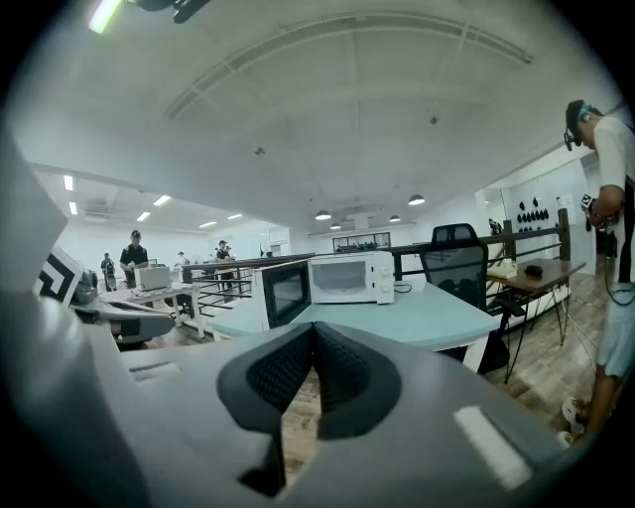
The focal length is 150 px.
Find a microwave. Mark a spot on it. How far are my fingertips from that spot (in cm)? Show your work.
Where the fingertips would meet: at (306, 322), depth ≈ 10.7 cm
Microwave: at (358, 278), depth ≈ 81.7 cm
Forward = object depth - fingertip depth = 81.7 - 10.7 = 71.0 cm
Right of the fingertips ≈ 24.5 cm
Down from the fingertips ≈ 9.7 cm
Distance = √(forward² + right² + down²) = √(71.0² + 24.5² + 9.7²) = 75.7 cm
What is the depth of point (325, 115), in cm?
219.3
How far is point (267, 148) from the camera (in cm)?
263.6
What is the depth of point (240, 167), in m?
2.70
